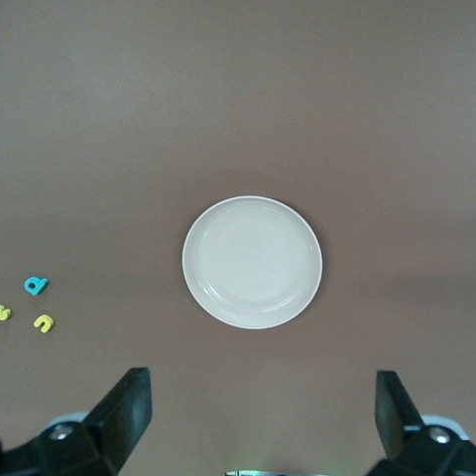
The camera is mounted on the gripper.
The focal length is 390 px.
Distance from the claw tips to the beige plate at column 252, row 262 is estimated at 0.404 m.
